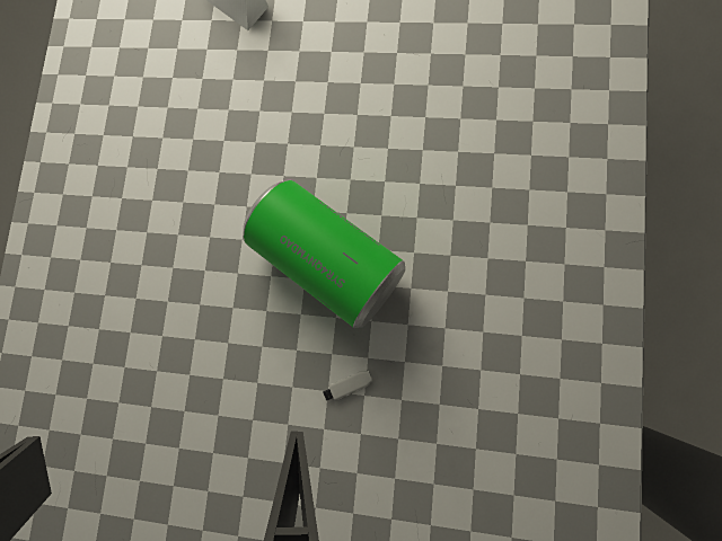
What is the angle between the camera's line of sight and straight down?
roughly 11°
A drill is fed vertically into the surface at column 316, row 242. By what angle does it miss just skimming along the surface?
roughly 87°
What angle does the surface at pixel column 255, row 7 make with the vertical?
roughly 0°
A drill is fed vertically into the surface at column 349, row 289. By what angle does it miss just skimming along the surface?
roughly 71°
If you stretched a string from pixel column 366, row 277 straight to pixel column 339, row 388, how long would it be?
roughly 108 millimetres
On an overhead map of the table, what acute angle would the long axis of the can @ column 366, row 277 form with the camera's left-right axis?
roughly 37°
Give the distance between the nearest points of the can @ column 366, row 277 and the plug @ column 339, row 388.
roughly 40 millimetres
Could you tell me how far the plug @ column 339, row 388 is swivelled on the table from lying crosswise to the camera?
roughly 24°
